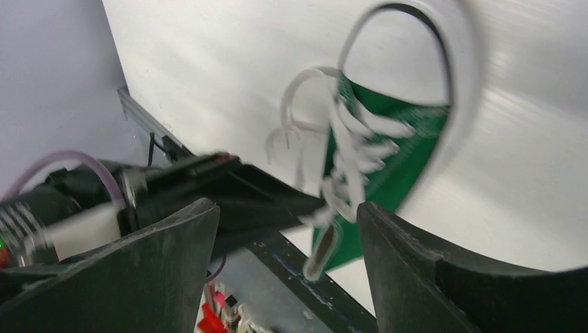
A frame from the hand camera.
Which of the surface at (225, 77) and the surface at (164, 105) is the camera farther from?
The surface at (164, 105) is further away.
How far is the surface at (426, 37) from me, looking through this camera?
It's about 160 millimeters away.
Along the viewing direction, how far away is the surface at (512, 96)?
About 181 millimeters from the camera.
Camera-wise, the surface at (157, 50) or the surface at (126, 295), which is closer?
That would be the surface at (126, 295).
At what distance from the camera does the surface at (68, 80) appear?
Close to 602 millimeters.
